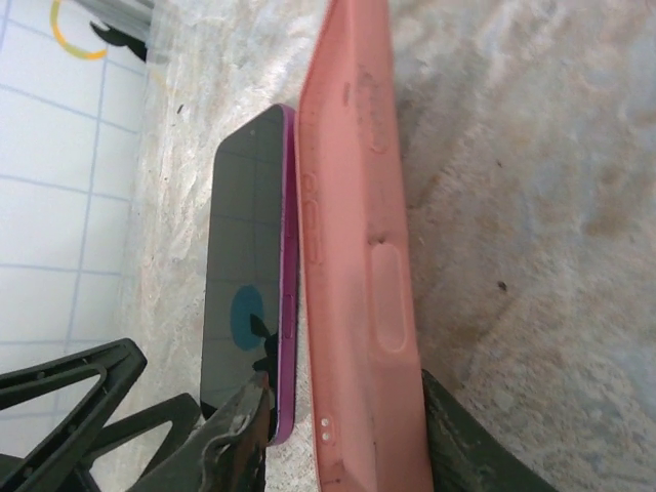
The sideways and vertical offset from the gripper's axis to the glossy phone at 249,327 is 3.9 cm to the left and 3.5 cm down.
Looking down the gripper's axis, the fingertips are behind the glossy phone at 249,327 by 7.1 cm.
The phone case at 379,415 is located 2.2 cm from the end effector's fingertips.
